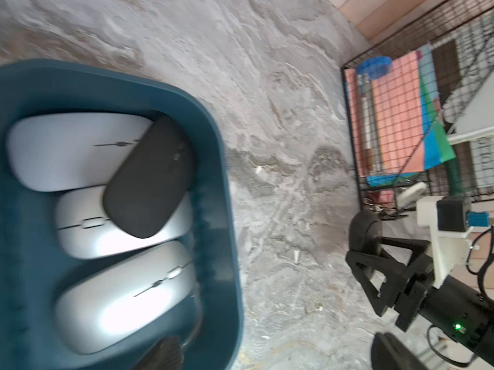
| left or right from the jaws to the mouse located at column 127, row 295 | Left. |
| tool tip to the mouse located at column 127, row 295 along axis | 4 in. |
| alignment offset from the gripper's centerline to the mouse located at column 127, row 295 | 5 in left and 3 in down. |
